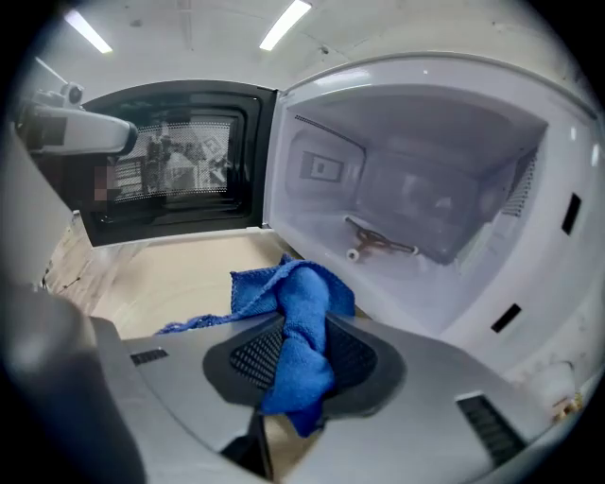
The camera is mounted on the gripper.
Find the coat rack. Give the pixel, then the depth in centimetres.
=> I can't spot any coat rack.
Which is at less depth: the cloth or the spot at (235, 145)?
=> the cloth
